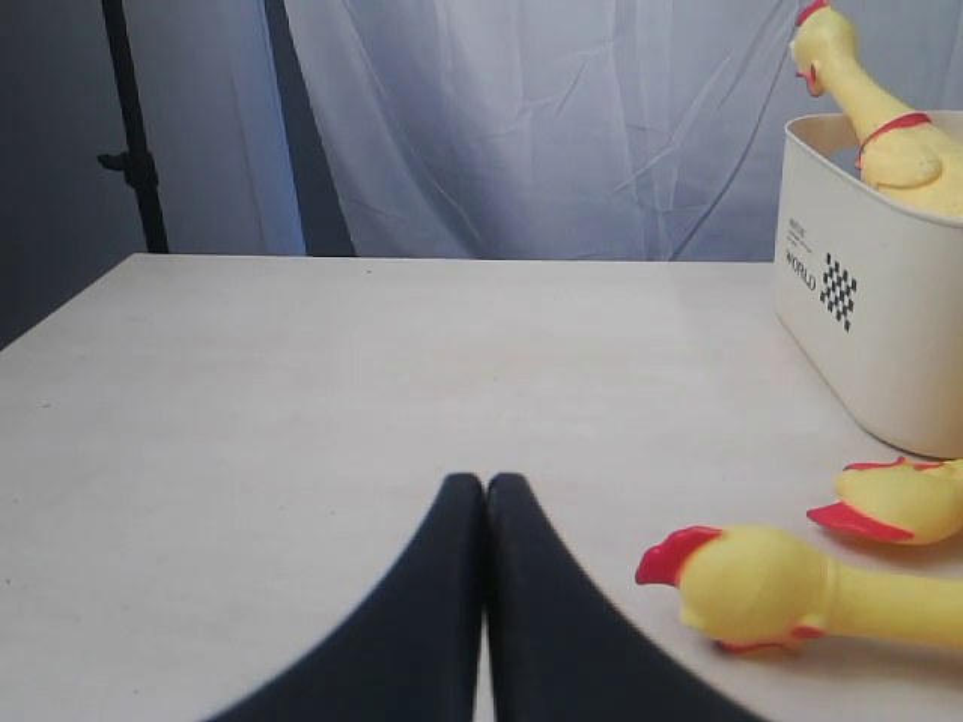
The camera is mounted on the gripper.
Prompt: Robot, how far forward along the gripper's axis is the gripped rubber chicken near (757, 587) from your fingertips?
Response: 0.139 m

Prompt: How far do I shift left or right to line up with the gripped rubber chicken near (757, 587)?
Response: 0.107 m to the right

